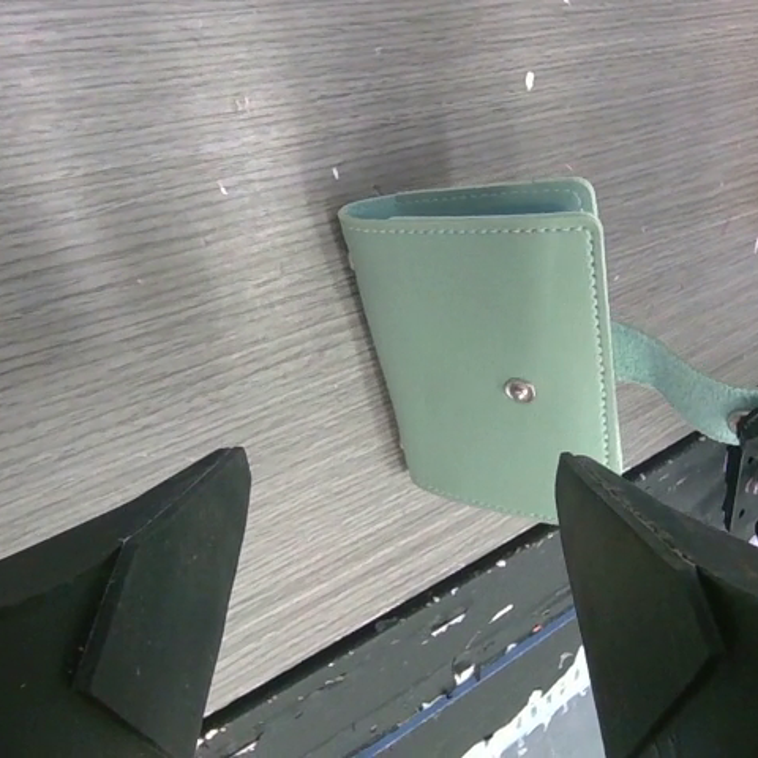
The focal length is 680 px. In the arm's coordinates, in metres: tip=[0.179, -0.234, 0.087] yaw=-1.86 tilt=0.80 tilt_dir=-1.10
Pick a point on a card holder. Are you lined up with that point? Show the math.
Card holder: pixel (479, 269)
Spot straight below the gripper: (252, 372)
Offset right in the picture ≈ 0.043 m
Offset up in the picture ≈ 0.035 m
Picture right, in the arm's axes = (cos(yaw), sin(yaw)) = (cos(-1.86), sin(-1.86)) = (-0.285, -0.958)
Picture up, in the arm's axes = (-sin(yaw), cos(yaw)) = (0.958, -0.285)
Move = offset right × picture right + offset up × picture up = 0.043 × (-0.285, -0.958) + 0.035 × (0.958, -0.285) = (0.021, -0.051) m
Target = tip + move = (0.179, -0.234) + (0.021, -0.051) = (0.200, -0.285) m
Distance to move = √(0.021² + (-0.051)²) = 0.055 m
Lined up (within 0.02 m)? 0.055 ≥ 0.02, so no
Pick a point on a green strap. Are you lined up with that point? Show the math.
Green strap: pixel (703, 398)
Spot straight below the gripper: (252, 372)
Offset right in the picture ≈ 0.078 m
Offset up in the picture ≈ 0.005 m (measured parallel to the ground, though from here the point appears below the landing spot)
Picture right, in the arm's axes = (cos(yaw), sin(yaw)) = (cos(-1.86), sin(-1.86)) = (-0.285, -0.958)
Picture up, in the arm's axes = (-sin(yaw), cos(yaw)) = (0.958, -0.285)
Move = offset right × picture right + offset up × picture up = 0.078 × (-0.285, -0.958) + 0.005 × (0.958, -0.285) = (-0.017, -0.076) m
Target = tip + move = (0.179, -0.234) + (-0.017, -0.076) = (0.162, -0.310) m
Distance to move = √((-0.017)² + (-0.076)²) = 0.078 m
Lined up (within 0.02 m)? 0.078 ≥ 0.02, so no
